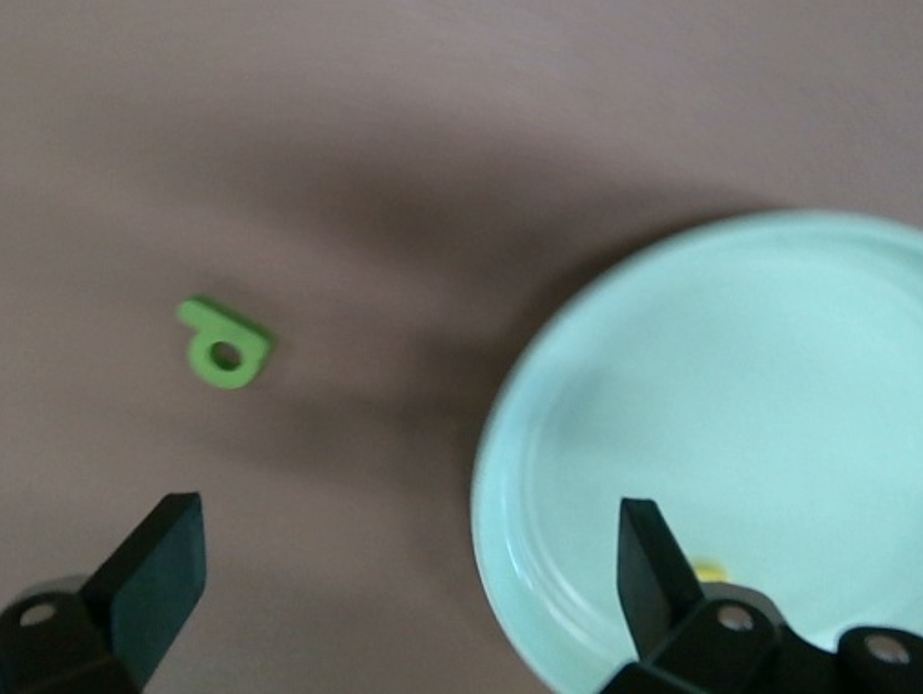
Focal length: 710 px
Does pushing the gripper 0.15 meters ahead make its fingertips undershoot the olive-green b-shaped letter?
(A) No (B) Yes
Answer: (A)
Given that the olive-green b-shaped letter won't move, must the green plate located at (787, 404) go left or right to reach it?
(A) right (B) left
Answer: (B)
